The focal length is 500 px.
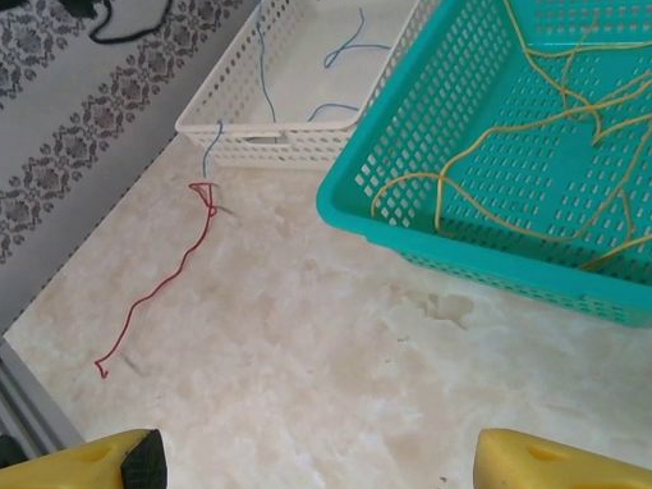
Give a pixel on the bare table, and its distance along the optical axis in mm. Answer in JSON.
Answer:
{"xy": [329, 361], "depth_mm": 422}

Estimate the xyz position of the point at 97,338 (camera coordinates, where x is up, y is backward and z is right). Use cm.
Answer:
(-10.7, -56.3, -26.0)

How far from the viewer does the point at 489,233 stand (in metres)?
0.42

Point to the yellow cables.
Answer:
(611,127)

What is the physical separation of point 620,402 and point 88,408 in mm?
476

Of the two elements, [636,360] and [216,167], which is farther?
[216,167]

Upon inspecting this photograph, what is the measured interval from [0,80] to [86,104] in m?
0.11

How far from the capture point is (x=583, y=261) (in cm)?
37.5

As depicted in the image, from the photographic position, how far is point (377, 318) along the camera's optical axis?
426mm

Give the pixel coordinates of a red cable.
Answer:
(150, 297)

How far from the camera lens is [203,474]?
1.339 feet

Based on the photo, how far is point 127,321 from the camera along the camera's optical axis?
542 millimetres

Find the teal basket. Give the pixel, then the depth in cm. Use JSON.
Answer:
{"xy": [444, 252], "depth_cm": 31.0}

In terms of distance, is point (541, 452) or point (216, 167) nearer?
point (541, 452)

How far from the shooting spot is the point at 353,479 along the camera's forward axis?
35.6 cm

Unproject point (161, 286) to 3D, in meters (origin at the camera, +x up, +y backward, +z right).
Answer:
(-0.048, -0.568, -0.187)

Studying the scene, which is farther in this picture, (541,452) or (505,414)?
(505,414)

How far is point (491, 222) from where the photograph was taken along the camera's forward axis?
1.409ft

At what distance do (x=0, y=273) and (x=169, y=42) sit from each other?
0.42m

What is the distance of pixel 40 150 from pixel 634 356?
720 millimetres

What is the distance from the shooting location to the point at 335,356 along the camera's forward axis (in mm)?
421
